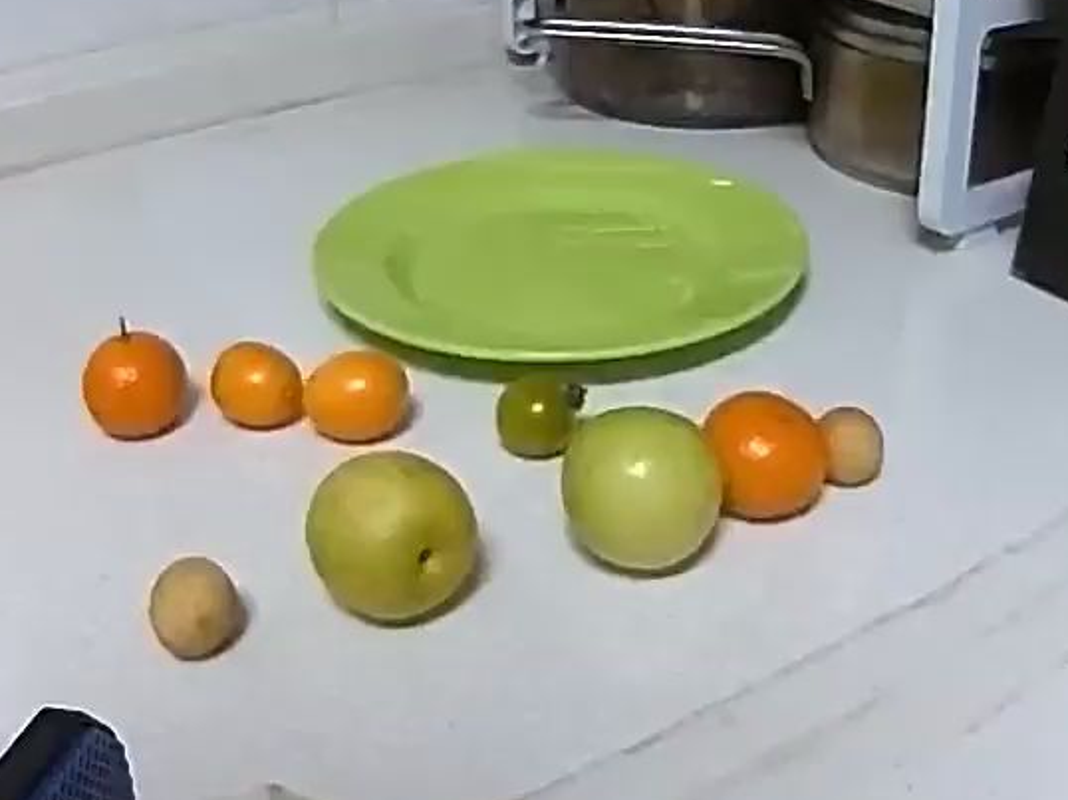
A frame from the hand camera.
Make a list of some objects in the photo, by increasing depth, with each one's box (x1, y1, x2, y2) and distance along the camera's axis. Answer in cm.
- small brown fruit: [147, 556, 246, 661]; 32.3 cm
- green apple: [306, 451, 478, 625]; 32.6 cm
- green apple: [562, 405, 723, 574]; 35.0 cm
- orange fruit: [703, 391, 828, 522]; 38.0 cm
- orange fruit: [818, 405, 883, 488]; 40.1 cm
- small green tomato: [494, 373, 586, 461]; 41.6 cm
- orange fruit: [79, 328, 189, 439]; 41.7 cm
- orange fruit: [304, 349, 411, 443]; 41.9 cm
- orange fruit: [208, 341, 304, 431]; 42.7 cm
- green plate: [314, 149, 808, 365]; 55.9 cm

